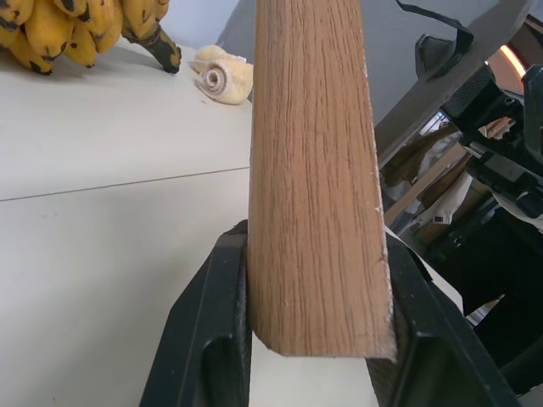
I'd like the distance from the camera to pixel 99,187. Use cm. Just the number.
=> 26.2
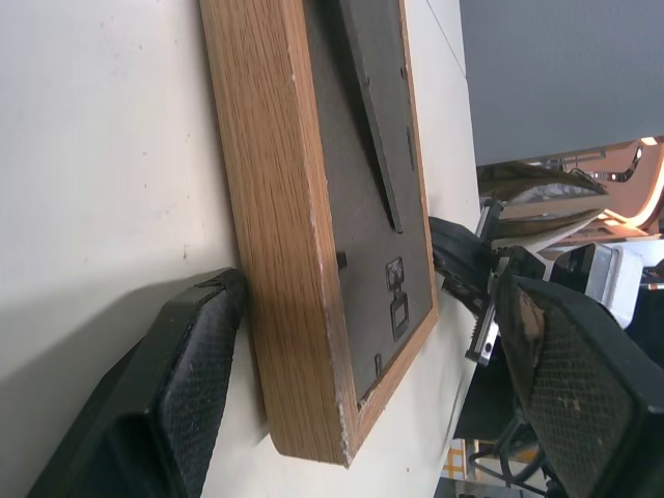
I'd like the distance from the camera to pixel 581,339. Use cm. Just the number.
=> 6.7
